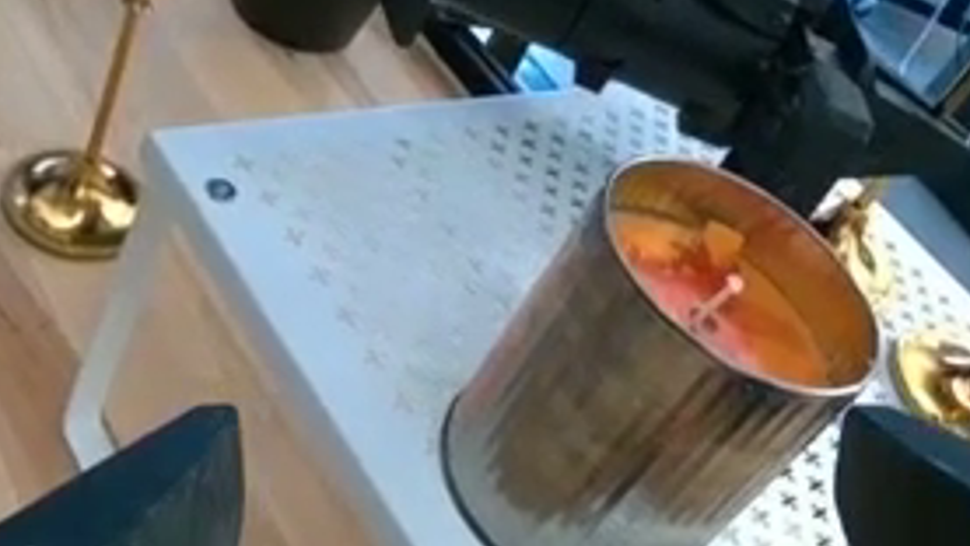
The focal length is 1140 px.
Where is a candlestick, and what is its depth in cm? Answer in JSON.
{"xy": [71, 194], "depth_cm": 51.7}
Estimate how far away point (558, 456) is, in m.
0.27
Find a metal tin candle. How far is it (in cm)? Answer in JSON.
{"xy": [681, 358], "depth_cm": 23.8}
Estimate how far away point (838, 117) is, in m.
0.33
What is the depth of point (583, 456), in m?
0.26
